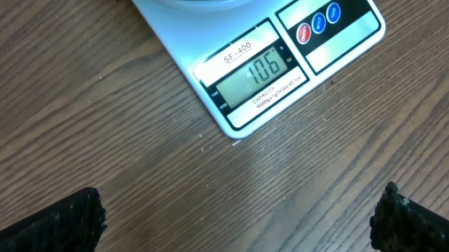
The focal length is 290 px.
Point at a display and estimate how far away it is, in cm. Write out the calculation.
Location: (259, 71)
Edge pixels: (223, 96), (281, 56)
Size in the image = sqrt((281 - 223)**2 + (96 - 56)**2) = 70 px
True size ~ 5.1 cm
Depth = focal length * true size / size in the image = 290 * 5.1 / 70 = 21.1 cm
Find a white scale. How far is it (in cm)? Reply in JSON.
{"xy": [259, 43], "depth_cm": 20.9}
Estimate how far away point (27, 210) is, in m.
0.204
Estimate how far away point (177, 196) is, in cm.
21.4
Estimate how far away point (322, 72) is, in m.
0.217
